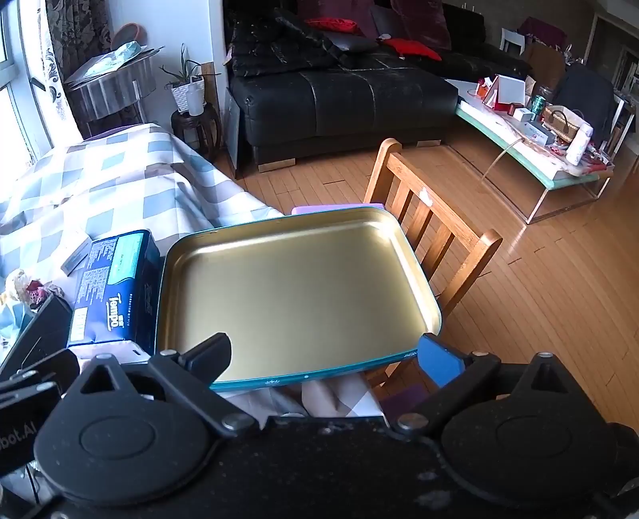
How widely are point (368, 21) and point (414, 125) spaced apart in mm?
1301

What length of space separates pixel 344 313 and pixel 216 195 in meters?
0.43

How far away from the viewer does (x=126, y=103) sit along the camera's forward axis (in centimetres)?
71.9

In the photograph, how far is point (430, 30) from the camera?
1.89m

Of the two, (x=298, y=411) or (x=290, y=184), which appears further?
(x=290, y=184)

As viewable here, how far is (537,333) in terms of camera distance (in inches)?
29.75

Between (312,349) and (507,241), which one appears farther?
(507,241)

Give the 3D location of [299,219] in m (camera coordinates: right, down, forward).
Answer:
(-0.037, -0.058, 0.394)

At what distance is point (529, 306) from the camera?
822 mm

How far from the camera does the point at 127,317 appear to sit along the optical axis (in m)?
0.25

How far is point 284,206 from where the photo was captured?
3.449ft

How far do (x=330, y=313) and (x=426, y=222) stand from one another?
0.632ft

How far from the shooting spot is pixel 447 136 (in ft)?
4.84

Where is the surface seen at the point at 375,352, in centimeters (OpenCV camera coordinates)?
(5.1, 9.5, 30.6)

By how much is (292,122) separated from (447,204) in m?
0.84

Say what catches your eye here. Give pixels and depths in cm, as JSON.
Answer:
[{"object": "gold tray", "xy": [296, 296], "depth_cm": 34.8}]

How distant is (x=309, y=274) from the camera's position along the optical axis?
367 millimetres

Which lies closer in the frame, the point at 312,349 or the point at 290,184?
the point at 312,349
